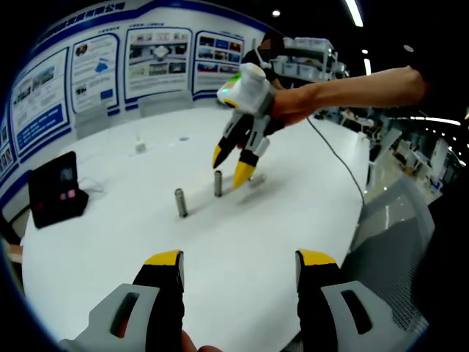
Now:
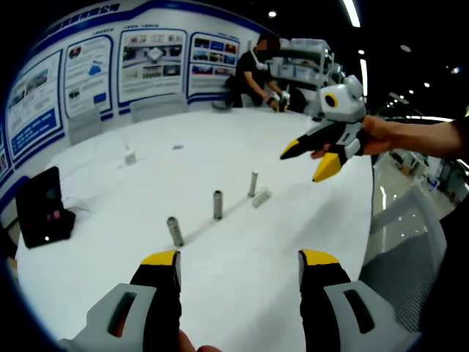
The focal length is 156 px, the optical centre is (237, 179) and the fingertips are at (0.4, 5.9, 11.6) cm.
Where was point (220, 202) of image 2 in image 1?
[220, 180]
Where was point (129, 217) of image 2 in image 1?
[139, 195]
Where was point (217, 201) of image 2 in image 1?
[217, 179]
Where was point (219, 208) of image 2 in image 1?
[219, 186]
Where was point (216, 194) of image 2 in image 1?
[217, 173]
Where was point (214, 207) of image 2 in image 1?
[215, 186]
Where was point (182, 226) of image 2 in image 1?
[186, 201]
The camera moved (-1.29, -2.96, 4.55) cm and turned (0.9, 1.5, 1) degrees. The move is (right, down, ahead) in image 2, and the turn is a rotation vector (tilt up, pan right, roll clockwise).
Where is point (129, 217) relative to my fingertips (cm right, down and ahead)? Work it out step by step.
Same point in image 1: (139, 195)
Lens distortion: too large to triangulate
Estimated depth ≈ 23.5 cm
Right of the camera ≈ -20.2 cm
Down from the camera ≈ 7.1 cm
From the fingertips = (right, down, depth) - fingertips = (-20.2, 7.1, 23.5) - (0.4, 5.9, 11.6) = (-20.6, 1.2, 11.9) cm
Between the fingers? no
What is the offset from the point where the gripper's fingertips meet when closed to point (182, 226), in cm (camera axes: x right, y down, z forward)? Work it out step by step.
Same point in image 1: (186, 201)
Lens distortion: too large to triangulate
Estimated depth ≈ 24.2 cm
Right of the camera ≈ -9.2 cm
Down from the camera ≈ 7.8 cm
From the fingertips = (right, down, depth) - fingertips = (-9.2, 7.8, 24.2) - (0.4, 5.9, 11.6) = (-9.6, 1.9, 12.6) cm
Between the fingers? no
